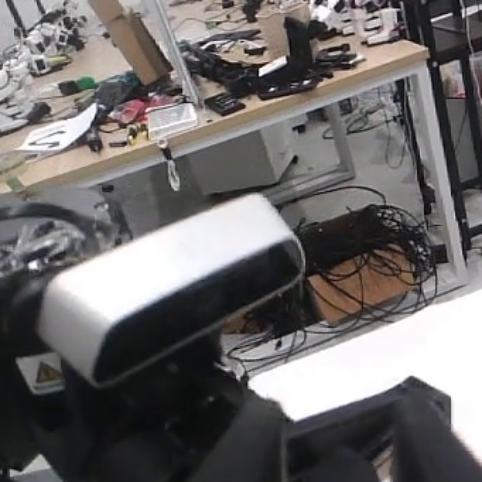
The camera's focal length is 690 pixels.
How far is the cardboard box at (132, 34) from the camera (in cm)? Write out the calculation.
Physical span ~ 11.4 cm
Edge pixels: (116, 46), (145, 25)
Span in the image = sqrt((145 - 116)**2 + (46 - 25)**2) = 36 px
Depth = focal length * physical span / span in the image = 690 * 11.4 / 36 = 218.5 cm
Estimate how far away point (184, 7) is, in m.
3.573
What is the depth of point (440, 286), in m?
2.133
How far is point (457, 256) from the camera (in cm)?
214.0
